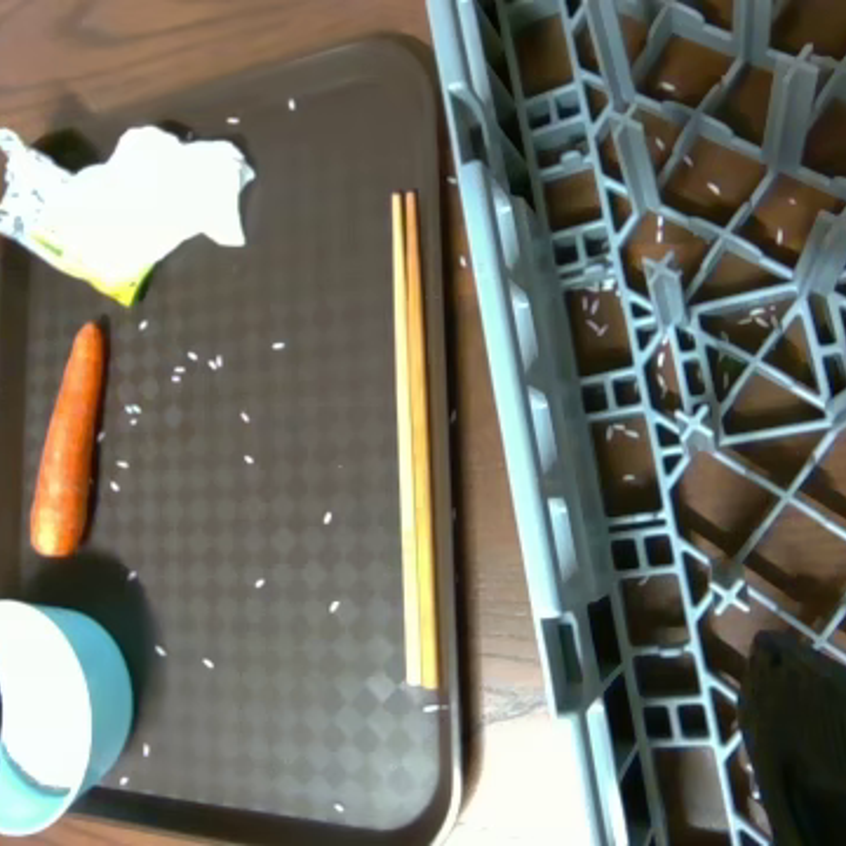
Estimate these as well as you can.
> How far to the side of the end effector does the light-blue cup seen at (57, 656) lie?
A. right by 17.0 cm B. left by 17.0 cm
B
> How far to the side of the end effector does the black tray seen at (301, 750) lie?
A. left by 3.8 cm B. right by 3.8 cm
A
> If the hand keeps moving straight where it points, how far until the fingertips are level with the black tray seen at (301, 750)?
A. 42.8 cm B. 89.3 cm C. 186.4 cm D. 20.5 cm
D
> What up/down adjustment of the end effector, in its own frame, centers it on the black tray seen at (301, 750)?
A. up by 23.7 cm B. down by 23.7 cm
B
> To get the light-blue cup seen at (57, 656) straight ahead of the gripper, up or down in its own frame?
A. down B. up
A
